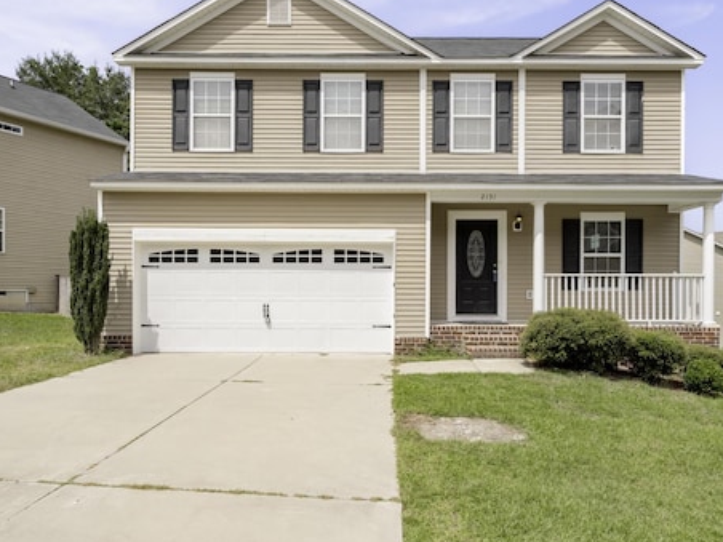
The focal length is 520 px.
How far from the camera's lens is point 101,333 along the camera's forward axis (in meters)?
10.5

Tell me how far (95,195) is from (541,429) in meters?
19.6

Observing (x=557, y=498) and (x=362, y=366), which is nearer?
(x=557, y=498)

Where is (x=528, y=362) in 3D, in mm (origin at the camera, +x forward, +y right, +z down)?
(9425, 3128, 1699)

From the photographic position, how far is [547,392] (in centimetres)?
709

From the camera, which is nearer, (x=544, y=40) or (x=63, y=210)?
(x=544, y=40)

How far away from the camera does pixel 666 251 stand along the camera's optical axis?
11470mm

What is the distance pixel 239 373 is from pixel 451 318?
4.98m

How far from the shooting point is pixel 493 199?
10732mm

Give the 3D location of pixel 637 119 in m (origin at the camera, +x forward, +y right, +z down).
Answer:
(11.31, 6.19, -3.40)

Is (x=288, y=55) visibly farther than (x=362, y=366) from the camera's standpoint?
Yes

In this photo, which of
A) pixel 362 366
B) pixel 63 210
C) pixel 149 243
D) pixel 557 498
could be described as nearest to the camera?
pixel 557 498

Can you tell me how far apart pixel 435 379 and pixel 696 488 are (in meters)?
4.24

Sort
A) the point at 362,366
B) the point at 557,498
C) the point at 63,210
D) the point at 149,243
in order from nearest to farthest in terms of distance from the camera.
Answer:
1. the point at 557,498
2. the point at 362,366
3. the point at 149,243
4. the point at 63,210

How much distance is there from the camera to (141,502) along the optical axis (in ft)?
12.3

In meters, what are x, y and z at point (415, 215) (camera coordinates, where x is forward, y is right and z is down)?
(10.62, 1.12, -1.14)

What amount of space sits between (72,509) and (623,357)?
780cm

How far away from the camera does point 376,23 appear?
11675 millimetres

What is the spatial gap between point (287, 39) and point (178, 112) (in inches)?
114

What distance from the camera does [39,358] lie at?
9764 millimetres

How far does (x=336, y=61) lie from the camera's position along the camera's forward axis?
38.1 ft

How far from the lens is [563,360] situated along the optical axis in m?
8.51

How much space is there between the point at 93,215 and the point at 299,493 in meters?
8.50
